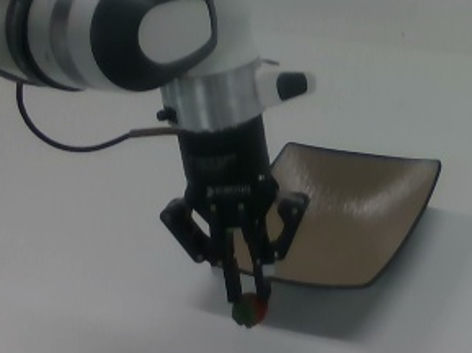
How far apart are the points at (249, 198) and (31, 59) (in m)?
0.222
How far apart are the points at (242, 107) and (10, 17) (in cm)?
19.2
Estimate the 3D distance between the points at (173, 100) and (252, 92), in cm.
6.4
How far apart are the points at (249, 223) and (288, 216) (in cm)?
3.5
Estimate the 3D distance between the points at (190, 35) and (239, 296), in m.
0.285
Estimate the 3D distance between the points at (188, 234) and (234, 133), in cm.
11.6
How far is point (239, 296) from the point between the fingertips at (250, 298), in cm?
1.1
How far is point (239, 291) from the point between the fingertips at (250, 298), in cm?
1.2
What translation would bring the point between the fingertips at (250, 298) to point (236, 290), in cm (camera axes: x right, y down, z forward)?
-1.2, -0.9, -0.9
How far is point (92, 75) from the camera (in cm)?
72.1
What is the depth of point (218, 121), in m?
0.811
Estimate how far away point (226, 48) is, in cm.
80.1
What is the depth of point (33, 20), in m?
0.736
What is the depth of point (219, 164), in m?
0.830
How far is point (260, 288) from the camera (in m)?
0.894
